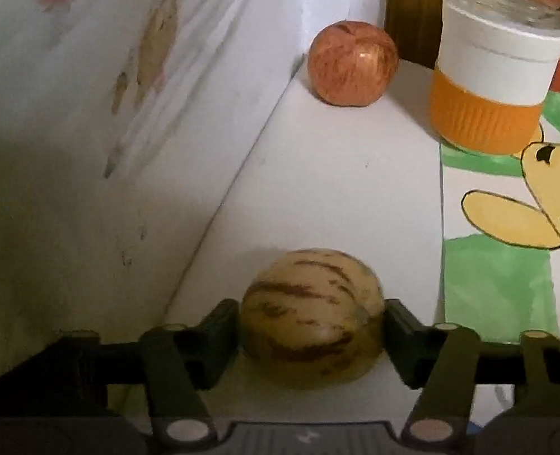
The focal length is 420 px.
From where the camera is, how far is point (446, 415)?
6.3cm

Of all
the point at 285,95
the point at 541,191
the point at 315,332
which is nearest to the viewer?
the point at 315,332

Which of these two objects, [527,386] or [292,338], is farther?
[292,338]

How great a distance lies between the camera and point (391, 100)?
0.960 feet

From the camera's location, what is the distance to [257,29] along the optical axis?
0.724ft

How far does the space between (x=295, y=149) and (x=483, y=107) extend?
119 mm

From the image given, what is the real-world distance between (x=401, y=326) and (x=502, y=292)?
0.093 meters

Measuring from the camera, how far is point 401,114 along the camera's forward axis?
0.280 metres

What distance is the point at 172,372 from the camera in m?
0.081

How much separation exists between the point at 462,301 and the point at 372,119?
0.498 feet

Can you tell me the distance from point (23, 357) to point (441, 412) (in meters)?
0.087

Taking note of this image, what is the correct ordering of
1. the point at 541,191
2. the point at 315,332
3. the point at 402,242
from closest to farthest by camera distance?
the point at 315,332, the point at 402,242, the point at 541,191

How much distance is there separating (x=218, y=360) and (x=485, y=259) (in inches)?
5.66

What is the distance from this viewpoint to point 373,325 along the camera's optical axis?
0.125 metres

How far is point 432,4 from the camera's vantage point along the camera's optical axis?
274mm

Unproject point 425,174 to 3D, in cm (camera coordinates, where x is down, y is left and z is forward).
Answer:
(-3.1, -8.7, 23.7)

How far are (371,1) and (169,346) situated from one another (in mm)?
307

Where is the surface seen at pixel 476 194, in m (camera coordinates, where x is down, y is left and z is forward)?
(-0.018, -0.115, 0.224)

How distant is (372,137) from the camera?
0.261 m

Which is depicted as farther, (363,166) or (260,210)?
(363,166)

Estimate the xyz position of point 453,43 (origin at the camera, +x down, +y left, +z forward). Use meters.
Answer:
(-0.108, -0.101, 0.212)

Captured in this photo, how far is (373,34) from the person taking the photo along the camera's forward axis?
258 millimetres

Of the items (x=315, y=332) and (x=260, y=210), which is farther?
(x=260, y=210)
